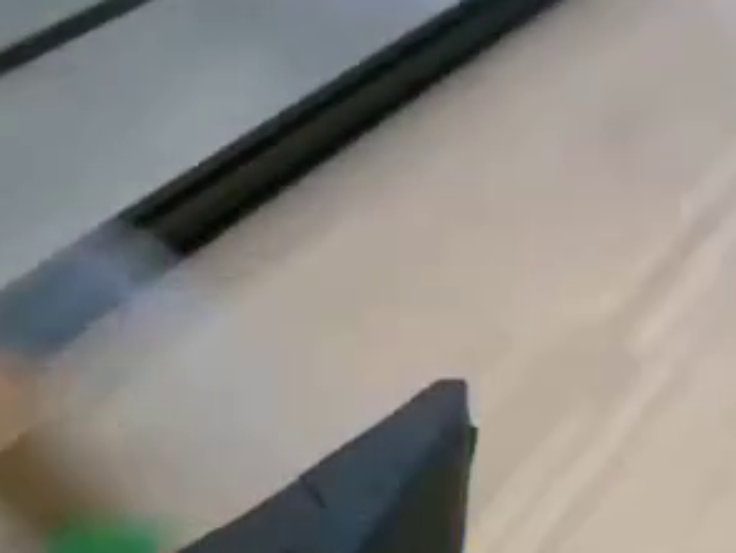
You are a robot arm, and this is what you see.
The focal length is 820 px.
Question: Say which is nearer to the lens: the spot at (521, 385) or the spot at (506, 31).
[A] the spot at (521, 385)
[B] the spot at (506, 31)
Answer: [A] the spot at (521, 385)

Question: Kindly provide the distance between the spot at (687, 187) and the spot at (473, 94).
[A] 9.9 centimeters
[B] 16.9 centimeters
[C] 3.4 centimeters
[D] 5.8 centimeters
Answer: [A] 9.9 centimeters

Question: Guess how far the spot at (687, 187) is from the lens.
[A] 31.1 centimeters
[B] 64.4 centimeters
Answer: [A] 31.1 centimeters

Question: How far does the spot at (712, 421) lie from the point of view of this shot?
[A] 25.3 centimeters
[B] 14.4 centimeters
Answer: [A] 25.3 centimeters

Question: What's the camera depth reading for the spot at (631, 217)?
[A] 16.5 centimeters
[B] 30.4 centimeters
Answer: [B] 30.4 centimeters

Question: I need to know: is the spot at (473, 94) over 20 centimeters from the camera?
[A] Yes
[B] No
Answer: [A] Yes

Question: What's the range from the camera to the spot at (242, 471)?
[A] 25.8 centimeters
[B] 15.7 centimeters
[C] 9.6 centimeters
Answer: [A] 25.8 centimeters

